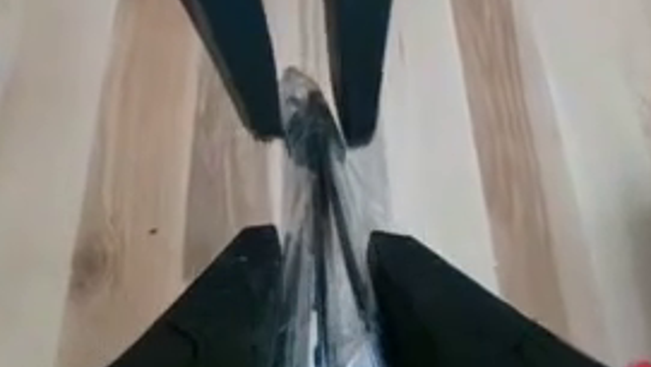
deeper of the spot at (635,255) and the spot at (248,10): the spot at (635,255)
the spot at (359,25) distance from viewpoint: 12.3 cm
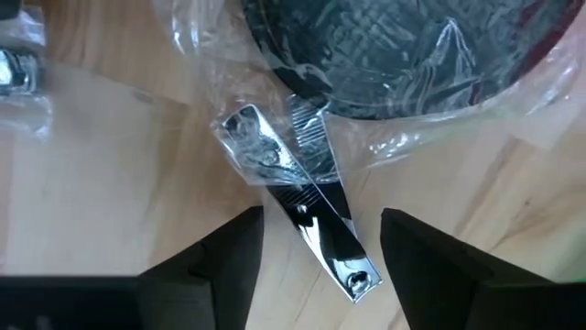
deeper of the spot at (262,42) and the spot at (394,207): the spot at (394,207)
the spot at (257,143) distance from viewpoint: 8.6 cm
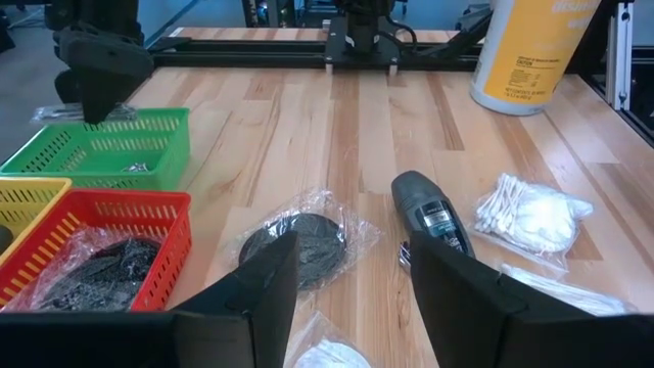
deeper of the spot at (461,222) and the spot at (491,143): the spot at (491,143)
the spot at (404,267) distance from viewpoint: 28.8 cm
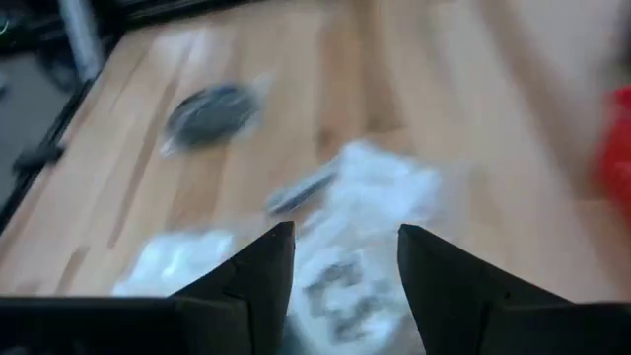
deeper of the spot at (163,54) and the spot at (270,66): the spot at (163,54)
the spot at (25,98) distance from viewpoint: 45.6 cm
